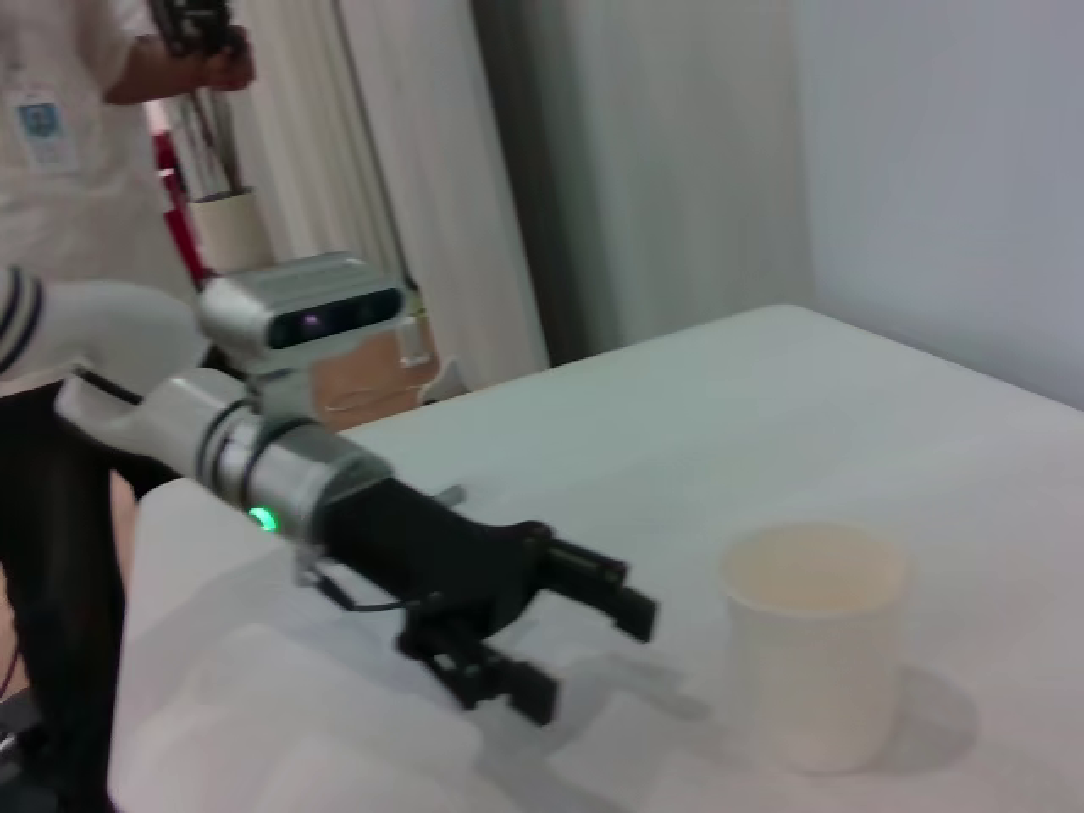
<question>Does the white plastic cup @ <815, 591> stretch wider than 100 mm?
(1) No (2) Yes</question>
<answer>1</answer>
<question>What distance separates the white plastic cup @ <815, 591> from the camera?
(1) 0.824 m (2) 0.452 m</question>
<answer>2</answer>
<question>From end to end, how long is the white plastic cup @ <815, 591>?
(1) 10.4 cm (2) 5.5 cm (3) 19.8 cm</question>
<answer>1</answer>
